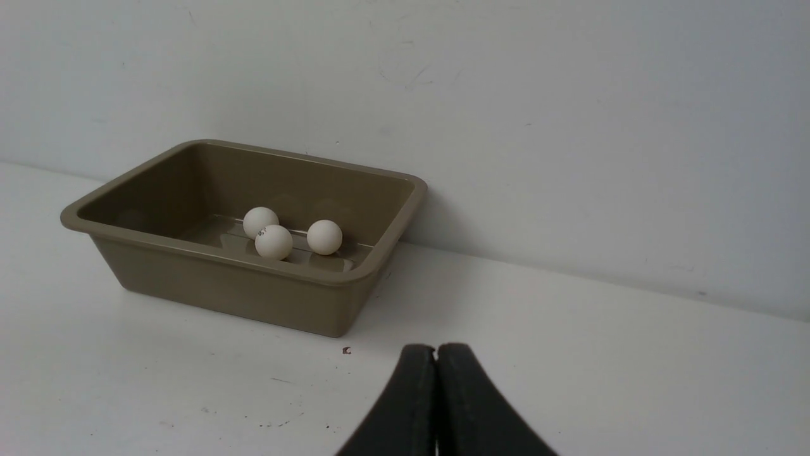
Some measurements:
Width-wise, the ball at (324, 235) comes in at 39 millimeters.
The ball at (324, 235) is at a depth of 647 millimeters.
